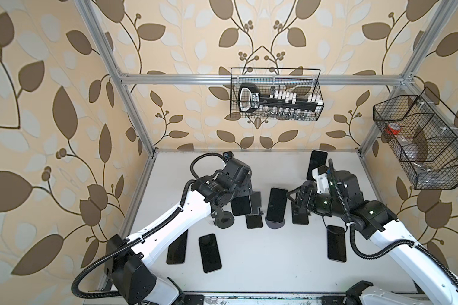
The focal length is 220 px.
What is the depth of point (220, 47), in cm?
85.3
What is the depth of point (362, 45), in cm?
84.4
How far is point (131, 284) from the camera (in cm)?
40.2
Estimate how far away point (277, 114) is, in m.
0.904
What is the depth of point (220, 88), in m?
0.982
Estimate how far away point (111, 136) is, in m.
0.918
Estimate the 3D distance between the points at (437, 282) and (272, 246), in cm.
55.5
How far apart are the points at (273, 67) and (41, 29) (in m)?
0.751
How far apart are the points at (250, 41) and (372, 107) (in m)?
0.536
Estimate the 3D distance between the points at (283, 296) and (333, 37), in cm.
95.8
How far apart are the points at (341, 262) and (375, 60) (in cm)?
81.0
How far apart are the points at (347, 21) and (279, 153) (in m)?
0.631
